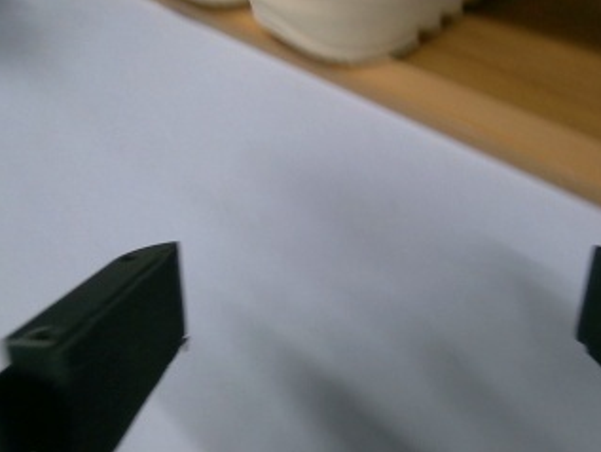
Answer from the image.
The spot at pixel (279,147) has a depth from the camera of 18.3 centimeters.
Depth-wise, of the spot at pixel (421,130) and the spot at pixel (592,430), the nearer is the spot at pixel (592,430).
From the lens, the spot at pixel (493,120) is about 16.0 centimeters away.
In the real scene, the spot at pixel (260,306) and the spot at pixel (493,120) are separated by 11.7 centimeters, point to point.
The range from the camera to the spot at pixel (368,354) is 13.0 centimeters.
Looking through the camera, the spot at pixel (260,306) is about 14.6 centimeters away.
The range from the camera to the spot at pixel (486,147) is 15.8 centimeters.
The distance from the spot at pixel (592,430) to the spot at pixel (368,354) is 6.5 centimeters.
